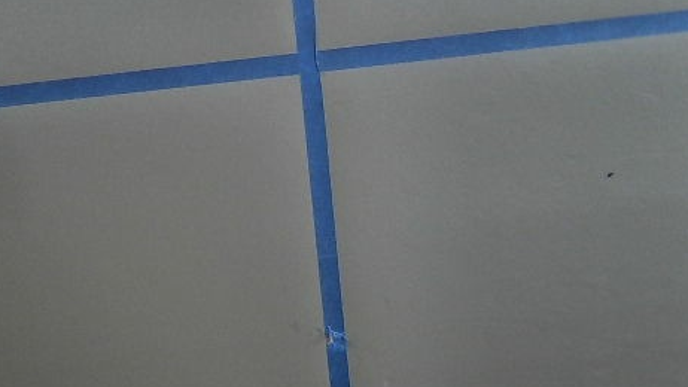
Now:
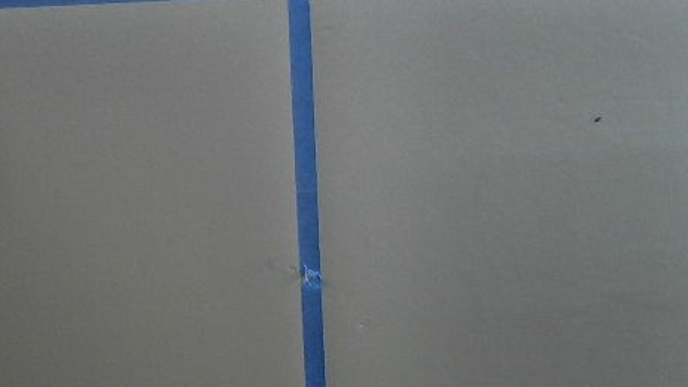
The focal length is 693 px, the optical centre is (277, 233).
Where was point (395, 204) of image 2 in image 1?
[413, 265]
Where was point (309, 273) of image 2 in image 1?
[333, 334]
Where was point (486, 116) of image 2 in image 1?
[498, 177]
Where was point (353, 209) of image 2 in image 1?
[373, 271]
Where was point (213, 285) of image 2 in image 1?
[243, 348]
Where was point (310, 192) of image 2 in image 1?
[331, 258]
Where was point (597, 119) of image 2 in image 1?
[610, 175]
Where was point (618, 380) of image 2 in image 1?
out of view
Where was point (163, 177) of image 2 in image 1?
[191, 250]
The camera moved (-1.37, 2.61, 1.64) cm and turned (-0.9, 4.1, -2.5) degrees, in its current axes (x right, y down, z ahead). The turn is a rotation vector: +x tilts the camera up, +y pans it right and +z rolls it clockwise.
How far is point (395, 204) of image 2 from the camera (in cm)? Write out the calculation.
In image 1: (413, 265)
Lens distortion: small
With the camera's turn undone = (413, 265) rotated by (0.9, -4.1, 2.5) degrees = (361, 259)
Shift in y = 259 - 204 = 55 px
Pixels from centre = 259 - 233 = 26 px
Depth = (focal length * move down - pixels from centre * move ahead) / shift = (693 * 2.61 - 26 * 1.64) / 55 = (1808.73 - 42.64) / 55 = 1766.09 / 55 = 32.1 cm
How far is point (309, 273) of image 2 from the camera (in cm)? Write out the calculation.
In image 1: (333, 334)
Lens distortion: small
With the camera's turn undone = (333, 334) rotated by (0.9, -4.1, 2.5) degrees = (279, 324)
Shift in y = 324 - 273 = 51 px
Pixels from centre = 324 - 233 = 91 px
Depth = (focal length * move down - pixels from centre * move ahead) / shift = (693 * 2.61 - 91 * 1.64) / 51 = (1808.73 - 149.24) / 51 = 1659.49 / 51 = 32.5 cm
